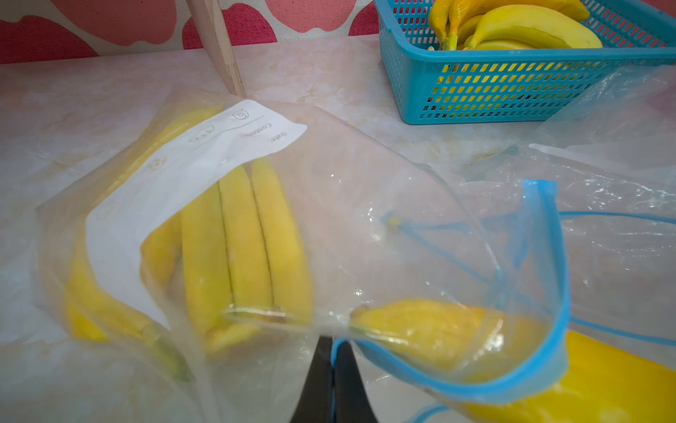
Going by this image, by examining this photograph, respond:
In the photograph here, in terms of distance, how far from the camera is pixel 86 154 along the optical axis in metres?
0.29

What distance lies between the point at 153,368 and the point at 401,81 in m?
0.36

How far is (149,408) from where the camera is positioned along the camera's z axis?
167mm

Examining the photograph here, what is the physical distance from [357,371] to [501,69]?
317 mm

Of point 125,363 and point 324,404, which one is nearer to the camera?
point 324,404

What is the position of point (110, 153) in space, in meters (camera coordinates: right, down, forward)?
(-0.278, -0.062, 0.295)

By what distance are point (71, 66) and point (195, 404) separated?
551 millimetres

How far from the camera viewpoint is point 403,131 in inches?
12.87

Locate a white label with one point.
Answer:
(163, 190)

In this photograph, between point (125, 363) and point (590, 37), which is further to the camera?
point (590, 37)

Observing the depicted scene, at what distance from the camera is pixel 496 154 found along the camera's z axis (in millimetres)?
305

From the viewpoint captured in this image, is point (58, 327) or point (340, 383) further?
point (58, 327)

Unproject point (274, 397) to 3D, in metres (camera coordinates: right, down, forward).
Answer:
(-0.043, 0.129, 0.171)

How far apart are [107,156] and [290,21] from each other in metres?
0.39

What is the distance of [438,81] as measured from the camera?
10.57 inches

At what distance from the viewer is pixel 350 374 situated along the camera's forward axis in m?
0.07

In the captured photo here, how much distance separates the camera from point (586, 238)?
240 mm

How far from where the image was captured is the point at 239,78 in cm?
31.9
